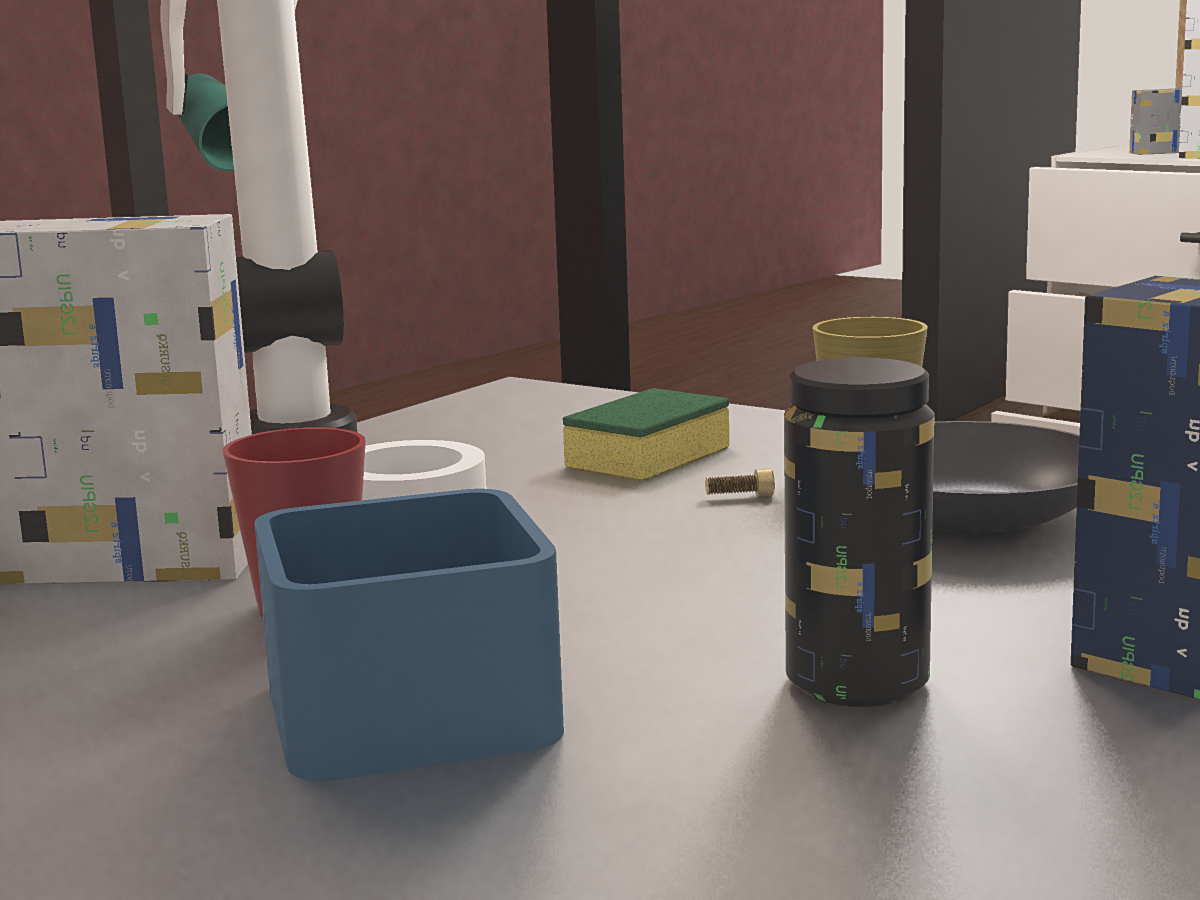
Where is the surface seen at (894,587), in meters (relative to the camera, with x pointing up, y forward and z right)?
(-0.061, 0.740, 0.131)

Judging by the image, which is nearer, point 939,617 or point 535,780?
point 535,780

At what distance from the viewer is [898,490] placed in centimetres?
73.0

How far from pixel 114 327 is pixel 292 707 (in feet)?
1.057

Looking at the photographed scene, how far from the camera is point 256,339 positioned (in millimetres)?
1169

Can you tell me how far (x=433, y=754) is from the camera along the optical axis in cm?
71.3

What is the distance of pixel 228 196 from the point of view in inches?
158.82

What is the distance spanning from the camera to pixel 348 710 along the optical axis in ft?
2.290

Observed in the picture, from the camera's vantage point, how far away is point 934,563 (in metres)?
0.950

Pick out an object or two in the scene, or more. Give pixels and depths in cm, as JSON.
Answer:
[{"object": "sponge", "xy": [646, 433], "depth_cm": 113.2}, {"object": "bin", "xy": [409, 633], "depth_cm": 69.7}]

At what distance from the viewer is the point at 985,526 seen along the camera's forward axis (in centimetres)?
97.3

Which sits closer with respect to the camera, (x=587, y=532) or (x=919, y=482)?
(x=919, y=482)

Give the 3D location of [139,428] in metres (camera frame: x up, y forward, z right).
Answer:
(0.012, 0.943, -0.261)

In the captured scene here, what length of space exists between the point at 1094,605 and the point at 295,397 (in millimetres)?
615

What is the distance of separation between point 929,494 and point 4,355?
523 millimetres

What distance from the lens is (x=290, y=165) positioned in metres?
1.165

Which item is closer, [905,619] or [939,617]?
[905,619]

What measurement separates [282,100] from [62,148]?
2.751 metres
